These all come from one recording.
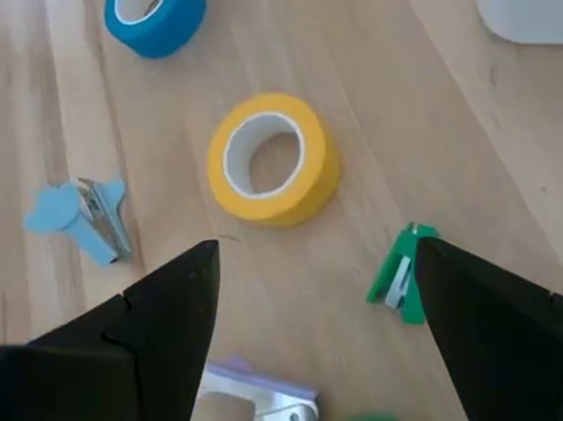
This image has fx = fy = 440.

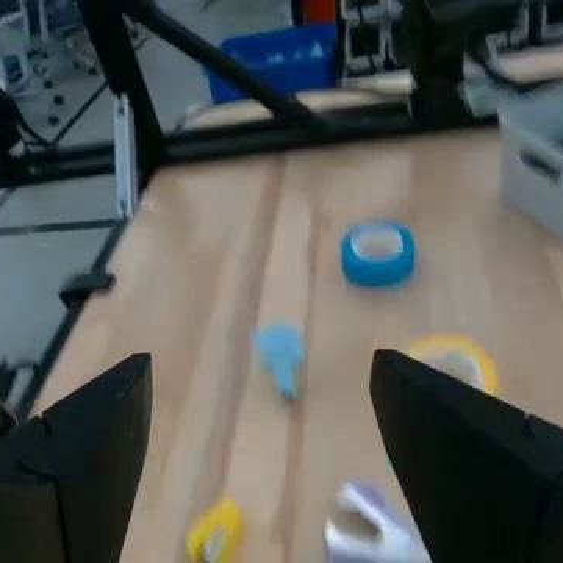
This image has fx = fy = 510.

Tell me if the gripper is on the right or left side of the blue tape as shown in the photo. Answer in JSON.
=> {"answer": "left"}
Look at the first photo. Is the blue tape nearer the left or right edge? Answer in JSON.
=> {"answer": "left"}
